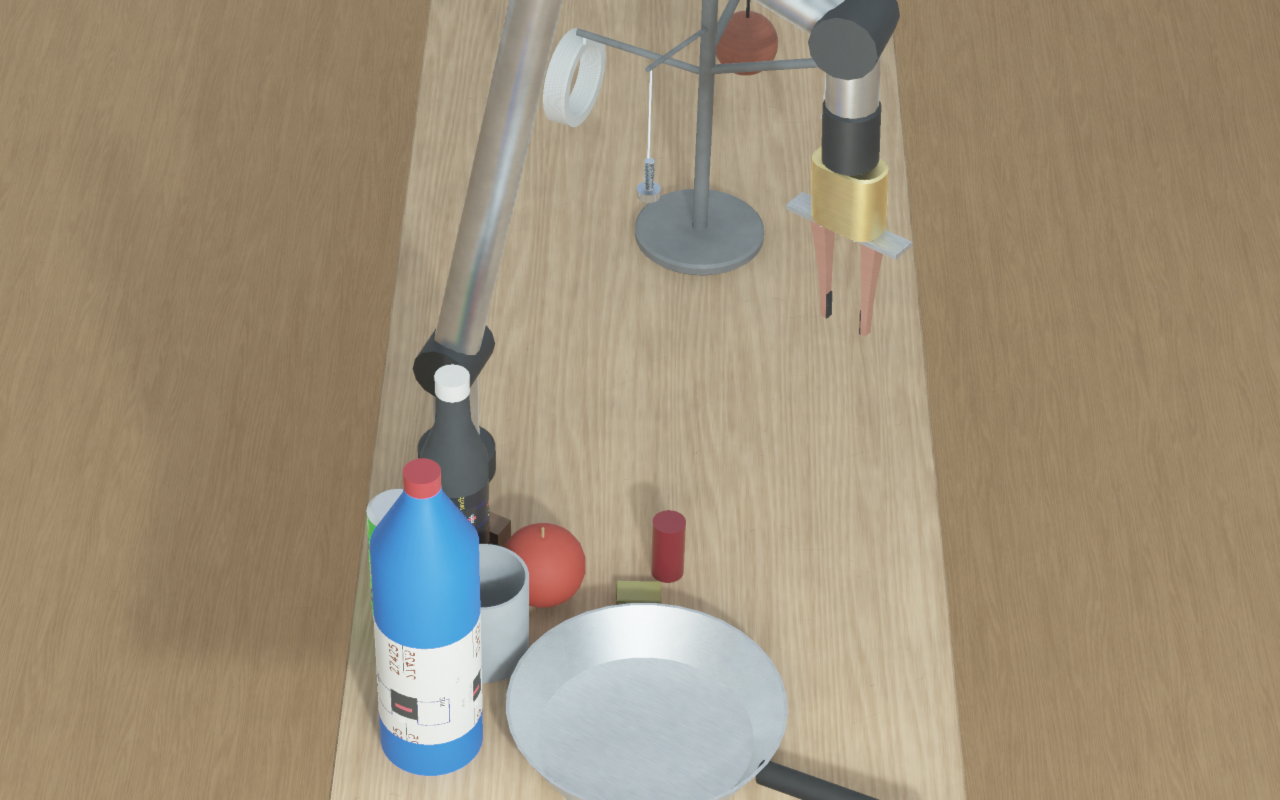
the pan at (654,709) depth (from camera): 8 feet.
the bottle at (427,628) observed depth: 7 feet.
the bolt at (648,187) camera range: 9 feet.
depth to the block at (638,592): 8 feet.
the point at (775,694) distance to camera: 8 feet.
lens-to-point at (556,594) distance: 8 feet.
